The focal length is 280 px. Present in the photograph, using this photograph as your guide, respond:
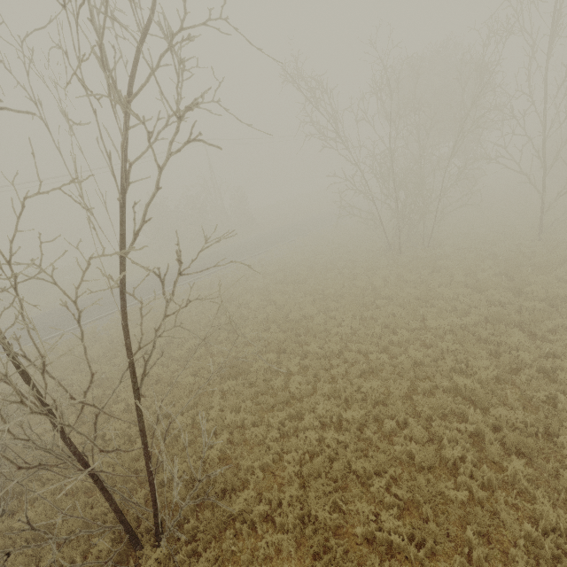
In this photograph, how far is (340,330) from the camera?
1191cm

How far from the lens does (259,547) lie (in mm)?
5898

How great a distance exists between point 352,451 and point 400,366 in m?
3.25

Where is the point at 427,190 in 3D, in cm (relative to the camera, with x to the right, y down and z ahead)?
(813, -523, 1602)

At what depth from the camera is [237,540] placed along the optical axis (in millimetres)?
6160

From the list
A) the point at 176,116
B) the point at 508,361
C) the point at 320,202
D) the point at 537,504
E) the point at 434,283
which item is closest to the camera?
the point at 176,116

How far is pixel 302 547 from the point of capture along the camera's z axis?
582cm

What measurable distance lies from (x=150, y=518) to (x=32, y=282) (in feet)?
109

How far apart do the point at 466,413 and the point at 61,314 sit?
85.3 ft

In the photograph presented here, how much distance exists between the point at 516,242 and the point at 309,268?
12144 mm

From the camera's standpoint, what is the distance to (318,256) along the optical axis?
21344 mm

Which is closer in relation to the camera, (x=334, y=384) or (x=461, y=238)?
(x=334, y=384)

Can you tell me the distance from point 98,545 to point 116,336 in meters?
11.5

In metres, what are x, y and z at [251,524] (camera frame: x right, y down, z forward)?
(-0.72, 5.36, 6.30)

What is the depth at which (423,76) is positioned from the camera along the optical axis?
25516 millimetres

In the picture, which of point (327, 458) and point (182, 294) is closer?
point (327, 458)

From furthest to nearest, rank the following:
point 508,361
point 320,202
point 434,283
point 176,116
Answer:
point 320,202 > point 434,283 > point 508,361 > point 176,116

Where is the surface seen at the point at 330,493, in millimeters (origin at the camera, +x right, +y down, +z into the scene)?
(1108, 4917, 6625)

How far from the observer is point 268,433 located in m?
8.20

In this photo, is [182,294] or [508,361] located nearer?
[508,361]

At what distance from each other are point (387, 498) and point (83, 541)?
23.4 feet

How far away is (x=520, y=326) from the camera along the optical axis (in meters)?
10.5
